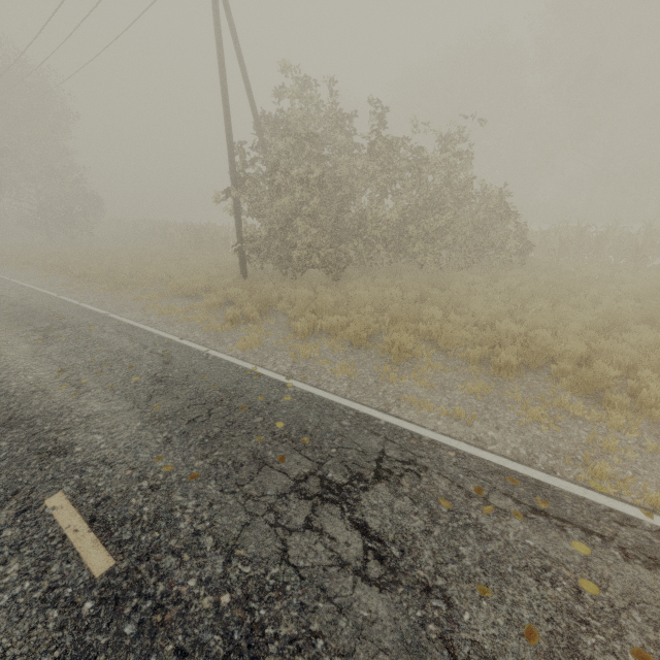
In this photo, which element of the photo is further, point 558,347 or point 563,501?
point 558,347

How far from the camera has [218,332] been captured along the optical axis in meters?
9.15

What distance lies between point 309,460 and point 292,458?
0.24 m

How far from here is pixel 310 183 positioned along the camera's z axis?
11047 millimetres

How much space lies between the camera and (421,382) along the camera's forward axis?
6332 mm

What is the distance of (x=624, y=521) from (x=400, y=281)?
385 inches

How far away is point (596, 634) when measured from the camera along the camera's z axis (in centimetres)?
258

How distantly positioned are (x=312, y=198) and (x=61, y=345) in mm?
8408

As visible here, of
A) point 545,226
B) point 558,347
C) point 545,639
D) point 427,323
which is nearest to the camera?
point 545,639

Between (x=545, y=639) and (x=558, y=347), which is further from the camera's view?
(x=558, y=347)

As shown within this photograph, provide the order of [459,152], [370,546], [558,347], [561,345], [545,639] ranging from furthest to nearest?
[459,152] → [561,345] → [558,347] → [370,546] → [545,639]

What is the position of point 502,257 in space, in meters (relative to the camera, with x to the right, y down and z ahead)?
(6.74, -2.84, 12.88)

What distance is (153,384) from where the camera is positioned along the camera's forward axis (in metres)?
6.40

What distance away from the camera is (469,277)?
38.9 ft

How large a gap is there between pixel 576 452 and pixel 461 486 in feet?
6.56

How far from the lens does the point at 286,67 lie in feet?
39.1

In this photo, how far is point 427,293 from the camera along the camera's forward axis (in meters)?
10.6

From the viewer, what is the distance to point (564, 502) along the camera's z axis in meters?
3.71

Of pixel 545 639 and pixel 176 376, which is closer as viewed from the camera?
pixel 545 639

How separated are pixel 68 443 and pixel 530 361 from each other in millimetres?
8169

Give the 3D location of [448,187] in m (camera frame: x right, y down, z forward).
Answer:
(4.39, -5.31, 12.27)

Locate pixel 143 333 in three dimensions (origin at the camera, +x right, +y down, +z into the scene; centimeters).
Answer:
(-508, 10, 901)

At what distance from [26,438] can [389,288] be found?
31.3 ft
